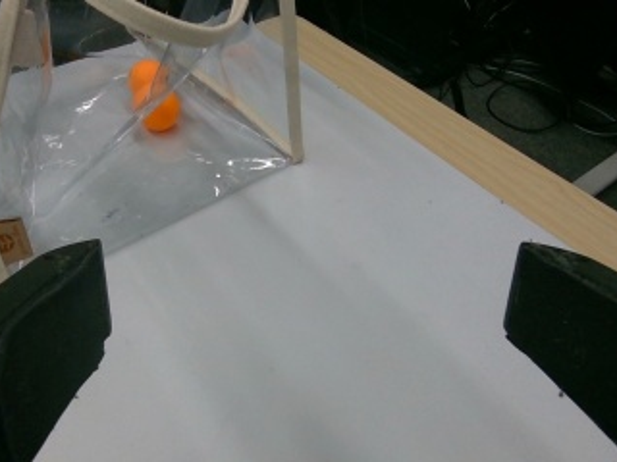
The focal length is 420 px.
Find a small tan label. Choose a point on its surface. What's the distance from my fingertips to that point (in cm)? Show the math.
Where the fingertips would meet: at (304, 255), depth ≈ 11.2 cm
Small tan label: at (10, 239), depth ≈ 25.8 cm
Forward = object depth - fingertip depth = 25.8 - 11.2 = 14.6 cm
Right of the fingertips ≈ -17.0 cm
Down from the fingertips ≈ -0.1 cm
Total distance = sqrt(forward^2 + right^2 + down^2) = sqrt(14.6^2 + (-17.0)^2 + (-0.1)^2) = 22.4 cm
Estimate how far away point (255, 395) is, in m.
0.240
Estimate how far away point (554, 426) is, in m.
0.232
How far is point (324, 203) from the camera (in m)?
0.336
